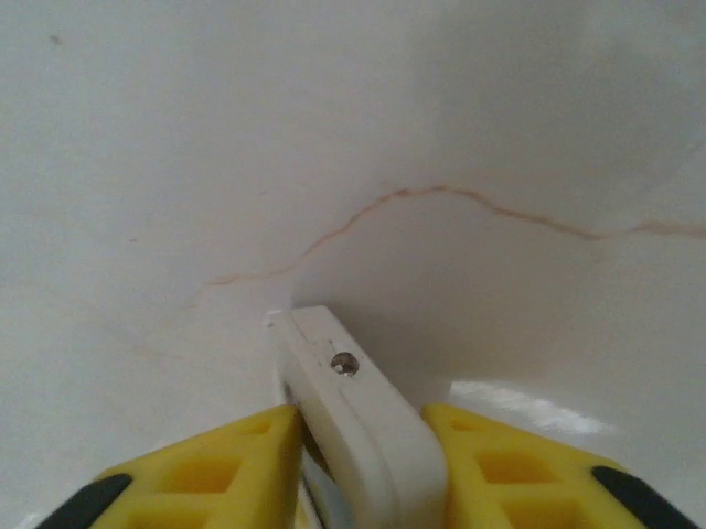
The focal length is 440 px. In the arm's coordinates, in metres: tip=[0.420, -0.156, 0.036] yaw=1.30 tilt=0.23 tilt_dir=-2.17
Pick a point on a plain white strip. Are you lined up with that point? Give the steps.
Plain white strip: pixel (337, 380)
Spot straight below the gripper: (360, 425)
Error right in the image: about -0.002 m
Error up in the image: about 0.018 m
Image right, in the arm's axes = (cos(yaw), sin(yaw)) = (cos(1.30), sin(1.30)) = (0.267, 0.964)
Image up, in the arm's axes = (-sin(yaw), cos(yaw)) = (-0.964, 0.267)
Move = error right * image right + error up * image up = -0.002 * (0.267, 0.964) + 0.018 * (-0.964, 0.267) = (-0.018, 0.003) m
Goal = tip + move = (0.420, -0.156) + (-0.018, 0.003) = (0.402, -0.153) m
Length of the move = sqrt((-0.018)^2 + 0.003^2) = 0.018 m
Lined up (within 0.02 m)? 0.018 < 0.02, so yes
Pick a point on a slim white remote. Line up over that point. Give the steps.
Slim white remote: pixel (364, 424)
Spot straight below the gripper: (360, 425)
Error right in the image: about 0.005 m
Error up in the image: about 0.017 m
Image right, in the arm's axes = (cos(yaw), sin(yaw)) = (cos(1.30), sin(1.30)) = (0.267, 0.964)
Image up, in the arm's axes = (-sin(yaw), cos(yaw)) = (-0.964, 0.267)
Move = error right * image right + error up * image up = 0.005 * (0.267, 0.964) + 0.017 * (-0.964, 0.267) = (-0.015, 0.009) m
Goal = tip + move = (0.420, -0.156) + (-0.015, 0.009) = (0.405, -0.147) m
Length of the move = sqrt((-0.015)^2 + 0.009^2) = 0.017 m
Lined up already (within 0.02 m)? 0.017 < 0.02, so yes
